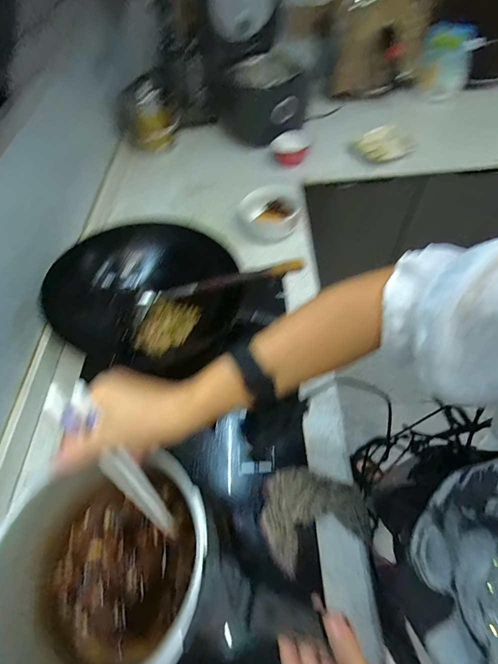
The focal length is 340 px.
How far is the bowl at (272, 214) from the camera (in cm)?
87.9
